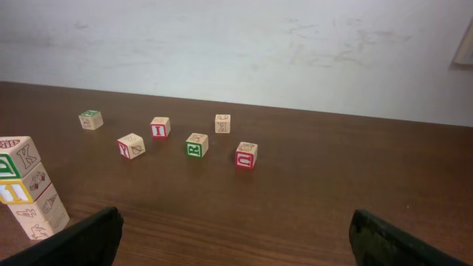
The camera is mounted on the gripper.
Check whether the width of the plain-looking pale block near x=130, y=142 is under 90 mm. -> Yes.
